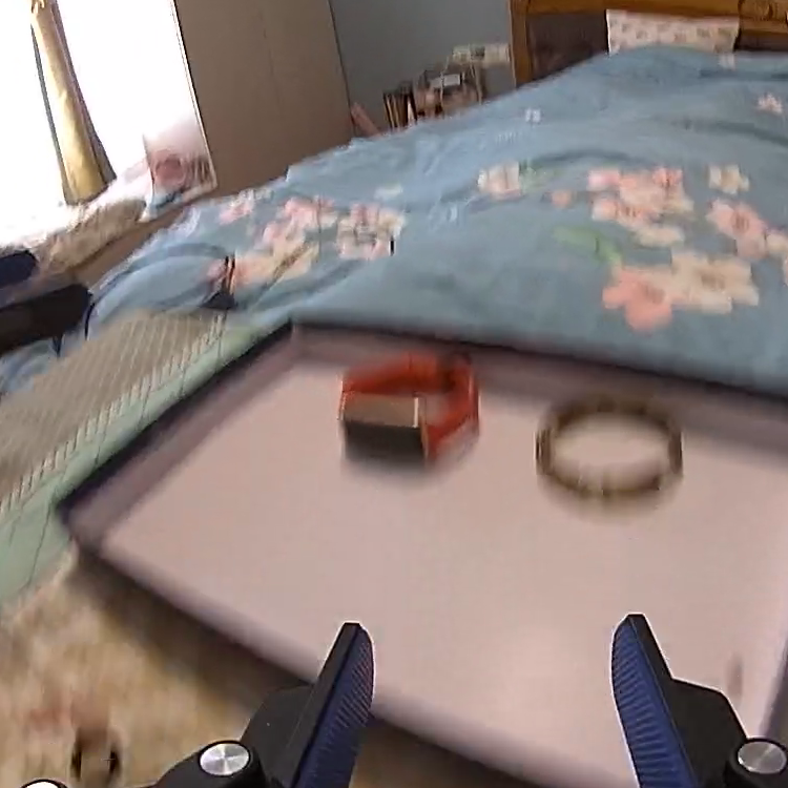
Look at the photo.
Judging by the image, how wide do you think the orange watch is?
About 6.2 cm
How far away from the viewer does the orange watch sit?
About 27.9 cm
